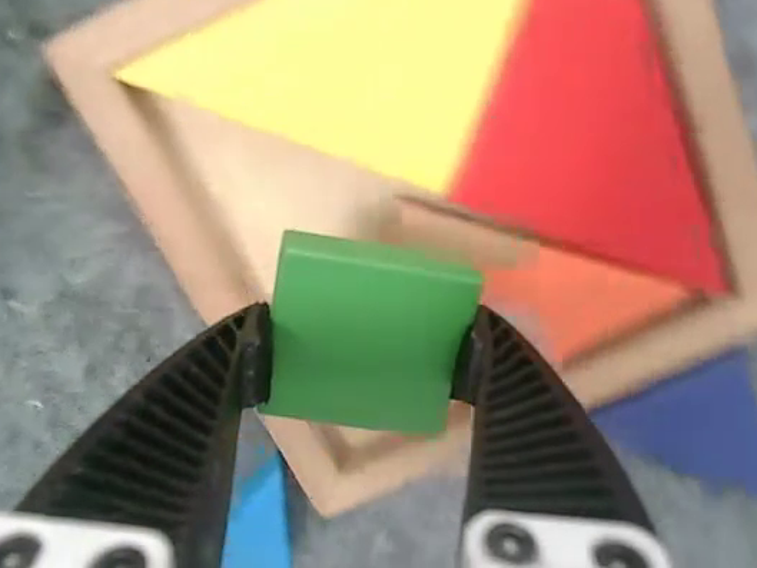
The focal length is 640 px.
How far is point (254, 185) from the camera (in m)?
0.139
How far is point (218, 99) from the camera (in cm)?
12.6
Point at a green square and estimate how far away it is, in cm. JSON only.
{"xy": [371, 334], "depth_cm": 12.3}
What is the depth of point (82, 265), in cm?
14.3
